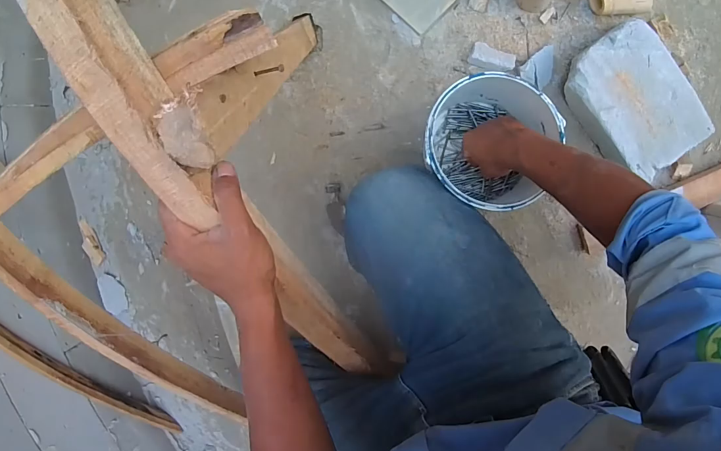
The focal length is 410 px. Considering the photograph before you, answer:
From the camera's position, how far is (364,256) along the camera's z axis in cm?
52.4

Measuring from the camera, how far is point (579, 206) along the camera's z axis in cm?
37.3

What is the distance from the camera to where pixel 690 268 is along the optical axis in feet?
0.712

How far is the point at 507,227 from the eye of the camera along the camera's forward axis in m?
0.687

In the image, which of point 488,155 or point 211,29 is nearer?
point 211,29

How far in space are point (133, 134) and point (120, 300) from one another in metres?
0.797

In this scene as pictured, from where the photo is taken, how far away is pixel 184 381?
63.7 centimetres

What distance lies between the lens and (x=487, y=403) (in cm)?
40.9

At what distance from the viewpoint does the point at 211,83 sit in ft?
0.924

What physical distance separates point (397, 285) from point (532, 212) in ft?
1.120

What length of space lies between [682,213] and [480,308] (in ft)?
0.803

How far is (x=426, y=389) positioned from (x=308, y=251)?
0.383 m

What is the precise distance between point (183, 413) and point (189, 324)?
0.294 metres

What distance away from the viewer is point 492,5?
0.618 m

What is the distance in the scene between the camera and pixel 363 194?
0.516 m

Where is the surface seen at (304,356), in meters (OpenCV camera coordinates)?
(-0.093, 0.207, 0.620)

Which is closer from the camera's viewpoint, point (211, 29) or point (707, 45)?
point (211, 29)

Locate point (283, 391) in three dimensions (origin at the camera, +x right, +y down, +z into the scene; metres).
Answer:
(-0.072, 0.146, 0.334)

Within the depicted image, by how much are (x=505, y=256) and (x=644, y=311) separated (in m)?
0.235

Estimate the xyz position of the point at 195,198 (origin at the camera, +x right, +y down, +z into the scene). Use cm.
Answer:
(-13.8, -2.2, 31.6)
